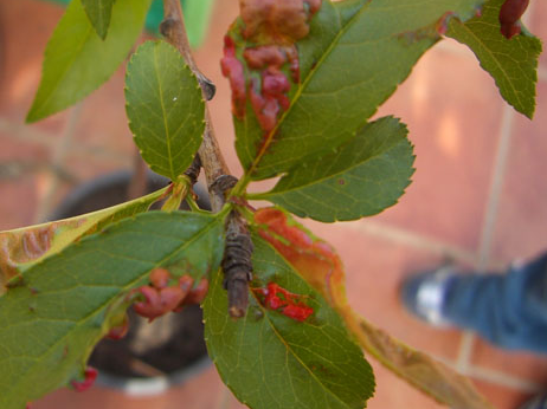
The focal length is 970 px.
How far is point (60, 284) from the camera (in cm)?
25.3
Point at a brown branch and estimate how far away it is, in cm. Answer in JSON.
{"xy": [211, 145], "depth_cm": 28.2}
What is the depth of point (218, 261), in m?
0.261
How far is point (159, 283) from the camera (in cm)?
25.3
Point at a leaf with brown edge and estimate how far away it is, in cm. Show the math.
Location: (352, 57)
Edges: (231, 88), (520, 10)
Apparent size = √((520 - 231)² + (88 - 10)²) = 299 px
True size ≈ 8.0 cm
Distance = focal length · true size / apparent size = 970 · 8.0 / 299 = 26.0 cm
